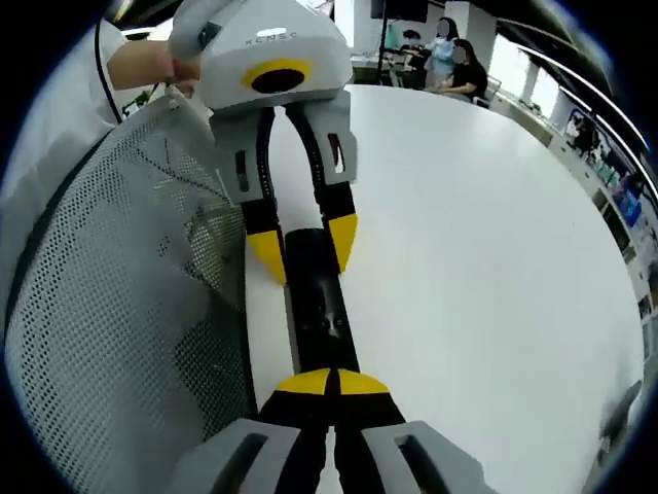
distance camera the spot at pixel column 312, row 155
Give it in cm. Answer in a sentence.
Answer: The camera is 13.6 cm from the spot at pixel column 312, row 155.
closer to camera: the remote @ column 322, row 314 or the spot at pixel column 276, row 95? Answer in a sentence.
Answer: It's the spot at pixel column 276, row 95.
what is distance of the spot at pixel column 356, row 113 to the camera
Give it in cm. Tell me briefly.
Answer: About 36.7 cm from the camera.
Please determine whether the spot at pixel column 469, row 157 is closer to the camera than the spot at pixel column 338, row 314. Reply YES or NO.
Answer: NO
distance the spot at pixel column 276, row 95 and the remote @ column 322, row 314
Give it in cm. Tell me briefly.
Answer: About 14.3 cm apart.
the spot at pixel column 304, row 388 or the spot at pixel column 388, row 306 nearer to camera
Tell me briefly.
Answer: The spot at pixel column 304, row 388, I think.
